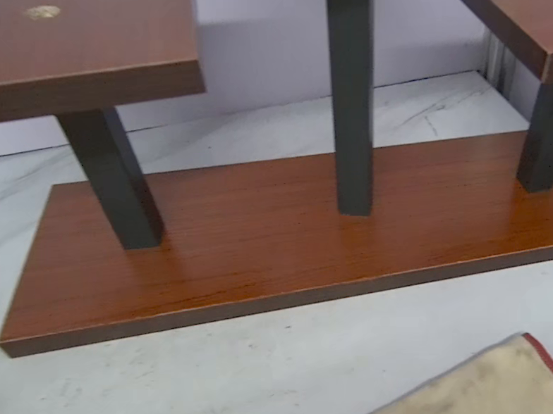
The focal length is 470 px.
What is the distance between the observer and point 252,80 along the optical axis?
1.730 feet

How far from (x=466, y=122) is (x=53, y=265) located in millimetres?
384

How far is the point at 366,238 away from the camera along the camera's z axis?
14.24 inches

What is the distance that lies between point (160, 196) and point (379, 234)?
0.185 metres

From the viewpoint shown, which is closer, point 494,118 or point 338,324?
point 338,324

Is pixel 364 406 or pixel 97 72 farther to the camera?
pixel 364 406

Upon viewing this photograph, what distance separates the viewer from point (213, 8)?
48.4cm

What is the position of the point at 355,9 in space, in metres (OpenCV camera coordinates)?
(0.047, -0.103, 0.282)

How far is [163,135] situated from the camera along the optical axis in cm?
53.5

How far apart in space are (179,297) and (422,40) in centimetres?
37.3

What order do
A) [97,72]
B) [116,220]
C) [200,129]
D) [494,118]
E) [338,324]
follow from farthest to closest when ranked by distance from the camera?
[200,129] → [494,118] → [116,220] → [338,324] → [97,72]

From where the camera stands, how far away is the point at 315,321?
0.332 meters

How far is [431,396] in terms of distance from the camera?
0.261 metres

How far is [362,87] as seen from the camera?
1.022 feet

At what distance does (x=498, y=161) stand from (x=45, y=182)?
1.325ft

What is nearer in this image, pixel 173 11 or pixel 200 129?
pixel 173 11

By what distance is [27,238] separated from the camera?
445mm

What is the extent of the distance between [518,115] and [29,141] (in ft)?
1.553

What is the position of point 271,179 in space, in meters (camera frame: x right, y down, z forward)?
(0.000, -0.021, 0.433)

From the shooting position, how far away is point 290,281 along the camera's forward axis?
34.1cm

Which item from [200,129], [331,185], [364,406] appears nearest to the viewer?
[364,406]

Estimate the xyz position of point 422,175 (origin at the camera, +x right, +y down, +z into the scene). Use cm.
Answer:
(12.9, -2.7, 40.7)

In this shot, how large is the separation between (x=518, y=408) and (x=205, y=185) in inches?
11.86
